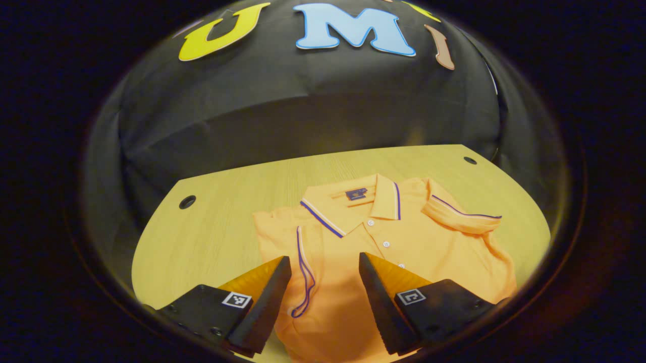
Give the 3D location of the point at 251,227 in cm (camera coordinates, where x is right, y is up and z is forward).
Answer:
(-11.3, -7.3, 22.9)

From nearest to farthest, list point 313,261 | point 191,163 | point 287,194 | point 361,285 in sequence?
point 361,285 < point 313,261 < point 287,194 < point 191,163

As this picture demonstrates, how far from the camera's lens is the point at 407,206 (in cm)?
23.2

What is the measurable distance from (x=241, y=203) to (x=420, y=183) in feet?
1.117

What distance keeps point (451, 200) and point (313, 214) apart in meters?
0.226

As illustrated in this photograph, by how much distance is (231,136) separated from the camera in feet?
1.299

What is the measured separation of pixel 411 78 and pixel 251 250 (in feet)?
2.020

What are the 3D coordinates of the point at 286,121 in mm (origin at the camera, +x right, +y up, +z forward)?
(-98, 201, 399)

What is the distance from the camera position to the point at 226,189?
329mm

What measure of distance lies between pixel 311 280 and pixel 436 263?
158 millimetres

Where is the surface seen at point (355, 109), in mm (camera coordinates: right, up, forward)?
(90, 244, 400)

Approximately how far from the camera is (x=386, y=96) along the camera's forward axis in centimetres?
37.4

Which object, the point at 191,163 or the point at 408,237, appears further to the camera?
the point at 191,163

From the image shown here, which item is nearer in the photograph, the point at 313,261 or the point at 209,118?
the point at 313,261

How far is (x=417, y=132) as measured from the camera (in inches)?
18.38

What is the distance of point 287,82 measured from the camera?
32.7 cm

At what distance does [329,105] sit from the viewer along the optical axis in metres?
0.385

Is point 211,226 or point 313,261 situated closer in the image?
point 313,261

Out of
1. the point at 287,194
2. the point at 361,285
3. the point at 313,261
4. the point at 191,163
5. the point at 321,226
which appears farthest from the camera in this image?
the point at 191,163

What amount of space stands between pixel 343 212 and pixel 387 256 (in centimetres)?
10.0

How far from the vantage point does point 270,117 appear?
38.3 centimetres

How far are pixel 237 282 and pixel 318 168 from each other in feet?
1.061

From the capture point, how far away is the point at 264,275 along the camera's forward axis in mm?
101
